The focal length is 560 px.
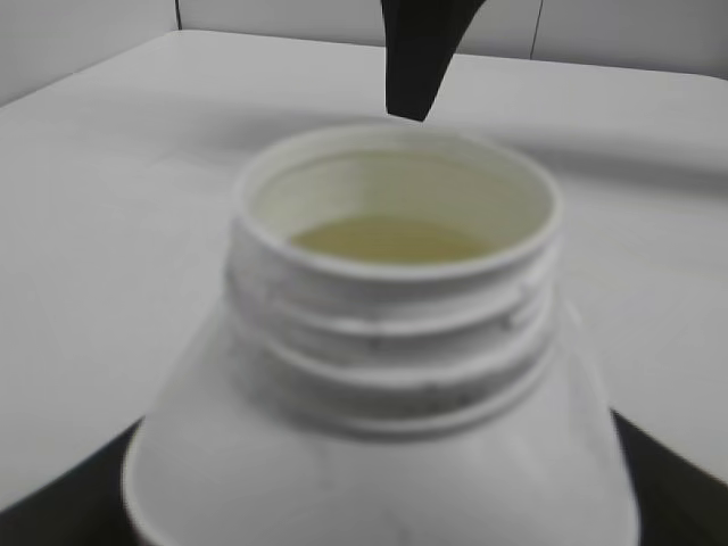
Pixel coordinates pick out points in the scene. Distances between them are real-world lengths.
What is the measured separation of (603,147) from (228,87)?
301 mm

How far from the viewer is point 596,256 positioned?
10.84 inches

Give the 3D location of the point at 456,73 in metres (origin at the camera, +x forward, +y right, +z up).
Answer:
(0.538, 0.089, 0.174)

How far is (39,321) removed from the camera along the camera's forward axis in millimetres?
222

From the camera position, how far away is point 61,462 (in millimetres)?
169

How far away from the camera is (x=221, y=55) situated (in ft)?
1.838

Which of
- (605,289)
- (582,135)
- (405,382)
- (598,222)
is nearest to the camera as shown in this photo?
(405,382)

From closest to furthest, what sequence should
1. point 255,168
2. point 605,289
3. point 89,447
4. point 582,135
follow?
point 89,447 < point 605,289 < point 255,168 < point 582,135

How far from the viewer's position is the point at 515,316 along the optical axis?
9.21 inches

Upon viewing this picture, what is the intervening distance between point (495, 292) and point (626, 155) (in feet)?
0.654

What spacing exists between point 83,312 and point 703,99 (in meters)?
0.514

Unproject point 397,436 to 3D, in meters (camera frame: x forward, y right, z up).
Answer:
(0.182, 0.011, -0.059)

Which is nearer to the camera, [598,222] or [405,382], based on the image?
[405,382]

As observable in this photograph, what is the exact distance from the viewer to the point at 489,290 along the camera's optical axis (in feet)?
0.814

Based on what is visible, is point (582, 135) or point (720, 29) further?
point (720, 29)

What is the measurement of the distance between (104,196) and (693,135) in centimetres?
40.5

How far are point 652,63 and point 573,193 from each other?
0.327m

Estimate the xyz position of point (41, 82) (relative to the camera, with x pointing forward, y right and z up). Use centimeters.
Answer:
(46.4, -26.5, 14.1)

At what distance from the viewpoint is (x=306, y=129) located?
1.321ft

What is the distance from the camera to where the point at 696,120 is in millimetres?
448

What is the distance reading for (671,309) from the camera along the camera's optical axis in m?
0.242

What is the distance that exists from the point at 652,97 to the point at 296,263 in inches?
15.54

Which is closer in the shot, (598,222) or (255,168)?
(598,222)
